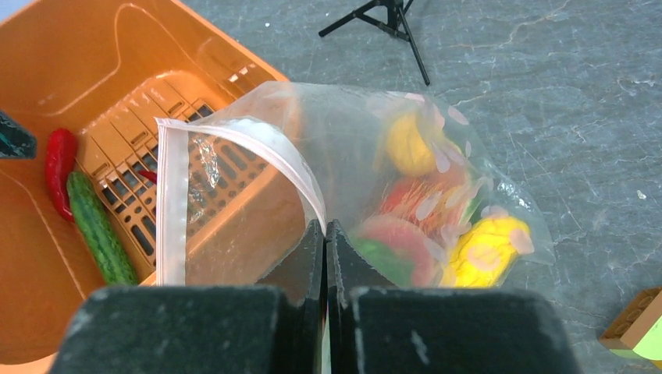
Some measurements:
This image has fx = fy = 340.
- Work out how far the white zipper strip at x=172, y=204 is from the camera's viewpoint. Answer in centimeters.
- It's about 18.0 cm away.
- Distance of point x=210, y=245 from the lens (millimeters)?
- Around 198 mm.
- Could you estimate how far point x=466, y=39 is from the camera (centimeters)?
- It's roughly 45.9 cm from the lens.
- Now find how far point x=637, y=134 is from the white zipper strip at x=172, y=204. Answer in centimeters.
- About 46.0 cm apart.
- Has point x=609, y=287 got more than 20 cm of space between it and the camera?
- Yes
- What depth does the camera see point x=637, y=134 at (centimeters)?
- Maybe 36.2 cm.
